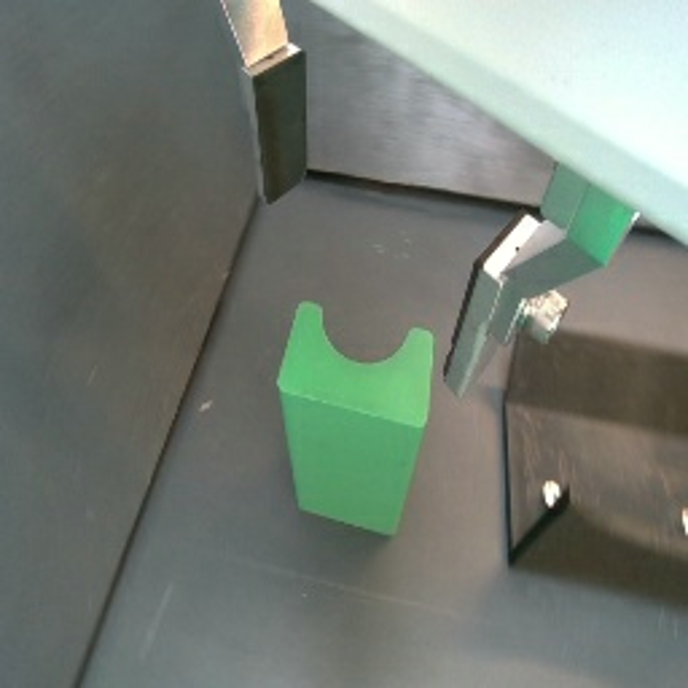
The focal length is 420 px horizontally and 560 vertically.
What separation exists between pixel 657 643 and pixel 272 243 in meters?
0.308

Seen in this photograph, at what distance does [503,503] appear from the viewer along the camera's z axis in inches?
9.74

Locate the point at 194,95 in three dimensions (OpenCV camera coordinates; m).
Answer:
(-0.109, -0.146, 0.324)

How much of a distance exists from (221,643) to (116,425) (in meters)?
0.106

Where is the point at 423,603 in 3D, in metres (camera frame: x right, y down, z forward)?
(0.046, 0.103, 0.223)

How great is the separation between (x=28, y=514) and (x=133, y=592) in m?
0.060

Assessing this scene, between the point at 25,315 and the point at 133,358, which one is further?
the point at 133,358

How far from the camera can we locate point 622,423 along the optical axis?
0.858ft

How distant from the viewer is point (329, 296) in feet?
1.042

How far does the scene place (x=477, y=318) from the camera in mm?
119

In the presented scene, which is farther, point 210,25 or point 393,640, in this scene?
point 210,25

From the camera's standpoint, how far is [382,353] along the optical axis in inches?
11.62

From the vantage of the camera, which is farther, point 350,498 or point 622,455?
point 622,455

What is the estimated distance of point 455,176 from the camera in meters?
0.354

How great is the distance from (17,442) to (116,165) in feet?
0.452

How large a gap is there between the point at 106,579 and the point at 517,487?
0.229 metres

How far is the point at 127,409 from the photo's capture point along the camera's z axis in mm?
242

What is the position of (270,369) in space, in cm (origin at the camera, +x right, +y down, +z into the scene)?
(-4.5, 1.2, 28.8)

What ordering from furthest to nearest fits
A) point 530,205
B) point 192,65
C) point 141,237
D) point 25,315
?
point 530,205 → point 192,65 → point 141,237 → point 25,315

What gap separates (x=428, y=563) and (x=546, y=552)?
61 millimetres

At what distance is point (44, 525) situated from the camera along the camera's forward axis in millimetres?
201

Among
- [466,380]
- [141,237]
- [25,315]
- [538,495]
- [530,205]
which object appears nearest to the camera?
[466,380]

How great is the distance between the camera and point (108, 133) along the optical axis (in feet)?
0.868
